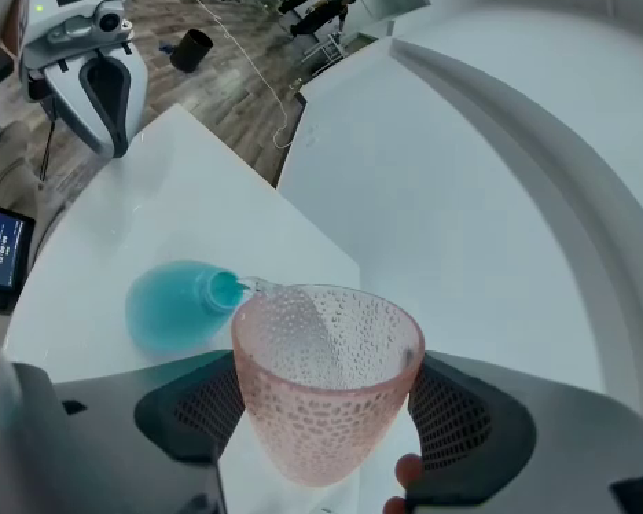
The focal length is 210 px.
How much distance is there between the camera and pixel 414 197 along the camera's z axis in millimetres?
733

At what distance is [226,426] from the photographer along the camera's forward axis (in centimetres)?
6.4

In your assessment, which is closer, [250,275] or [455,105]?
[250,275]

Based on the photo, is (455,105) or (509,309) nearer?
(509,309)

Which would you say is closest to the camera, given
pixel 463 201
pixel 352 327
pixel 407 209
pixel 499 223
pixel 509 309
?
pixel 352 327

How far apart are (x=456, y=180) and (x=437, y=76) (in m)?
1.15

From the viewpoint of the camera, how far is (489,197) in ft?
1.78

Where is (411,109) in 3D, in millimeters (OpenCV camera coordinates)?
(542, -898, 1043)

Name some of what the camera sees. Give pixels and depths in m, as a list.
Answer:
- cup [324,378]: 0.105 m

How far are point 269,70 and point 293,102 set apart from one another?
53.1 centimetres

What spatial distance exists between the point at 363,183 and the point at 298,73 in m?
3.40

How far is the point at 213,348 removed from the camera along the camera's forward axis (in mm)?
230

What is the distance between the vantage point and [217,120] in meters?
1.29

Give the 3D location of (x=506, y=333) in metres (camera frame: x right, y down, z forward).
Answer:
(0.431, 0.181, 0.375)

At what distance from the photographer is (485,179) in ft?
1.89

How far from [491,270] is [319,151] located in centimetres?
133.1

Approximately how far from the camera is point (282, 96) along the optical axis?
7.097 ft

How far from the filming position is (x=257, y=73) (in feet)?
6.15
